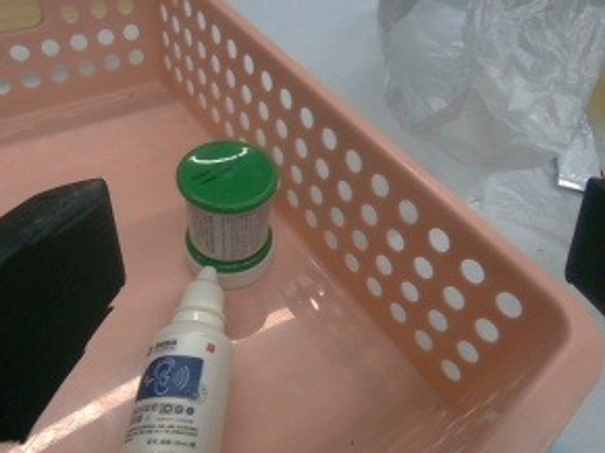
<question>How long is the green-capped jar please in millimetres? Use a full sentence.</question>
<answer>The span of the green-capped jar along its longest direction is 56 millimetres.</answer>
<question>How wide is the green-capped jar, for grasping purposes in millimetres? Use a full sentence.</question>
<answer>The physical width of the green-capped jar comes out to 30 millimetres.</answer>
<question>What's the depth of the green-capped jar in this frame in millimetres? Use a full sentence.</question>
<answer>The green-capped jar has a depth from the camera of 168 millimetres.</answer>
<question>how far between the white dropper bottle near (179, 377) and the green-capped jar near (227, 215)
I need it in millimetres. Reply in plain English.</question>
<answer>Straight-line distance, the white dropper bottle to the green-capped jar: 59 millimetres.</answer>
